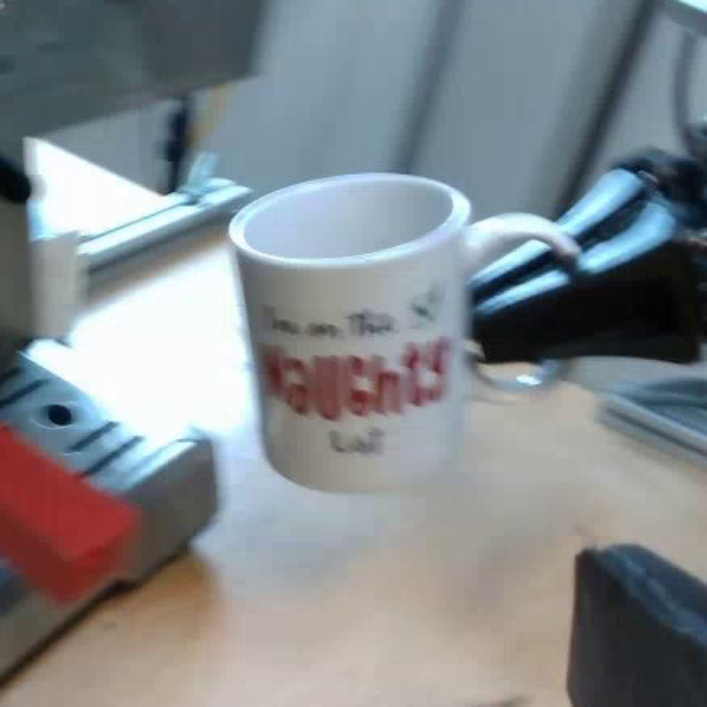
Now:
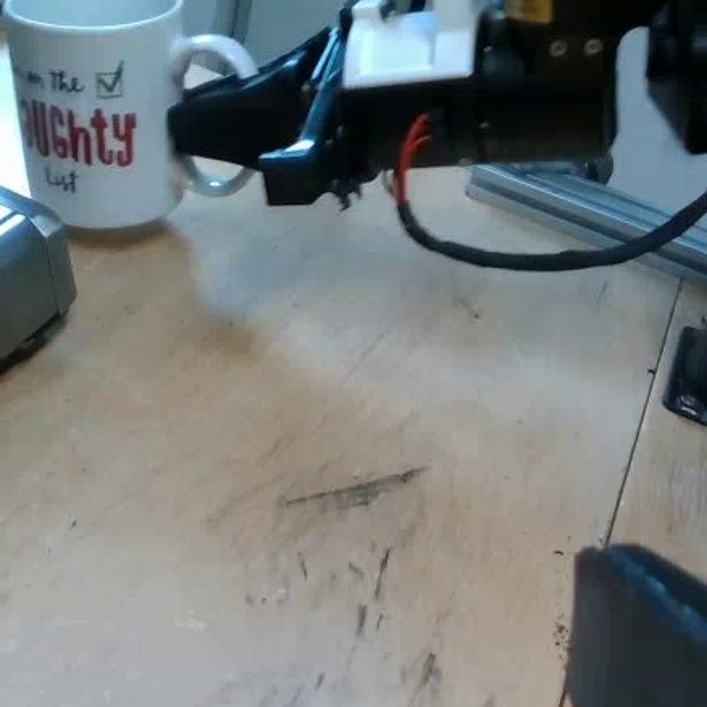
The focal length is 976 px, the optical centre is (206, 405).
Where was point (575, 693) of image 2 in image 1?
on the gripper
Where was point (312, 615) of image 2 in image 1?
out of view
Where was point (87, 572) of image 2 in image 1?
out of view
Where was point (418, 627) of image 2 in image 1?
out of view
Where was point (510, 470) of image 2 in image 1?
hidden
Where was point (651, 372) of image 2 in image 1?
out of view
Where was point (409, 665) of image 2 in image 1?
out of view
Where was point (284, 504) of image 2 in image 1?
out of view
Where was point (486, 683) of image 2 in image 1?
out of view
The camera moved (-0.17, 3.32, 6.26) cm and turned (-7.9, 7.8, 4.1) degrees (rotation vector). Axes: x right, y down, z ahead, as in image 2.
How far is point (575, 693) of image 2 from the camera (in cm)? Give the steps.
Match in image 1: it moves with the camera, so can't triangulate
Depth by eye ≈ 12.0 cm
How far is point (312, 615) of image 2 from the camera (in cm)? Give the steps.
Match in image 1: out of view, so can't triangulate
Depth by eye ≈ 33.9 cm
